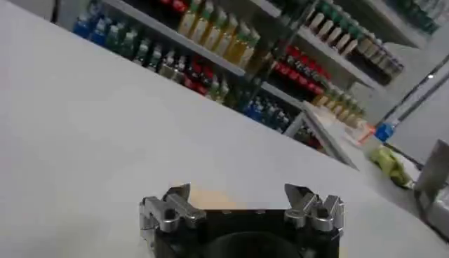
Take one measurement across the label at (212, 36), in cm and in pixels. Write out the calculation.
Actual size ≈ 10.4 cm
Endpoints: (207, 47), (216, 29)
Apparent size = sqrt((216 - 207)^2 + (47 - 29)^2) = 20 px
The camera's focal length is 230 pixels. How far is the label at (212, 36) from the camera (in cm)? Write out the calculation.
Distance from the camera = focal length * actual size / apparent size = 230 * 10.4 / 20 = 119.6 cm
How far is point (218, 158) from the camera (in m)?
0.408
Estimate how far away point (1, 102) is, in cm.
25.8
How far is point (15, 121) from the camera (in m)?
0.250
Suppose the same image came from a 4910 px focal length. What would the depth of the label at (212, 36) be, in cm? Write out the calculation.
Distance from the camera = focal length * actual size / apparent size = 4910 * 10.4 / 20 = 2553.2 cm
